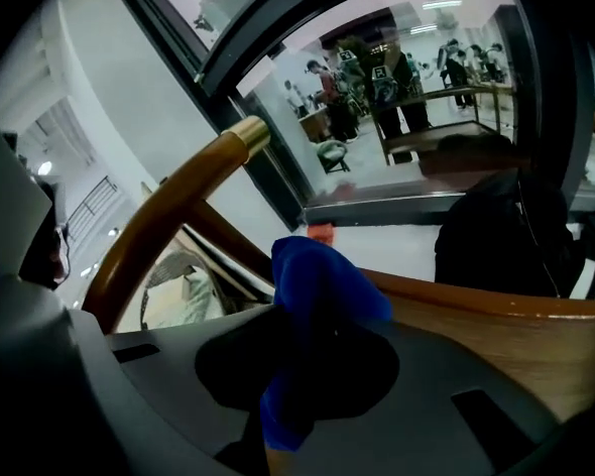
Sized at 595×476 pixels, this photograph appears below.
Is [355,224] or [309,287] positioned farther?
[355,224]

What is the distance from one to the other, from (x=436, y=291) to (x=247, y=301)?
98.7 cm

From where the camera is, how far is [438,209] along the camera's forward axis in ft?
1.086

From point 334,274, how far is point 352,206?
1.666 feet

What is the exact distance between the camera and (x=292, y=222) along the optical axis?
67.1 cm

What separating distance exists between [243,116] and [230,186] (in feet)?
0.888

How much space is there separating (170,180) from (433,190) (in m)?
0.609

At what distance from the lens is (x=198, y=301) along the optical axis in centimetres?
50.5

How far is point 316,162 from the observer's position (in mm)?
818

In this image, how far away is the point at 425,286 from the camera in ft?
0.257

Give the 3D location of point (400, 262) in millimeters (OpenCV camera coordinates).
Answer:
(274, 68, 357)

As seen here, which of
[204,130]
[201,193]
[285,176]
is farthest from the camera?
[285,176]

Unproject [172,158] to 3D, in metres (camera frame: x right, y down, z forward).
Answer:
(-0.347, -0.215, 0.323)

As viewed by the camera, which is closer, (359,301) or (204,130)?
(359,301)

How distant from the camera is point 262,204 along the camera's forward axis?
0.570m

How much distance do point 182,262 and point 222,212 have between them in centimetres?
39.6

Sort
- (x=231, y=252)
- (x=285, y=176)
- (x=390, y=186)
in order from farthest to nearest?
1. (x=285, y=176)
2. (x=390, y=186)
3. (x=231, y=252)

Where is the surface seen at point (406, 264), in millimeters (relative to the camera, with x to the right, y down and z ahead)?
(283, 72, 344)

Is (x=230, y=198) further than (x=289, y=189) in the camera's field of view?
No

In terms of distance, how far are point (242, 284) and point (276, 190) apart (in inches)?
25.23

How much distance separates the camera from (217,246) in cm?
9.9

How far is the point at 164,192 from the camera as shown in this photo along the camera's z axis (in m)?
0.068

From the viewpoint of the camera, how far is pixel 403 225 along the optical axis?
0.418 metres
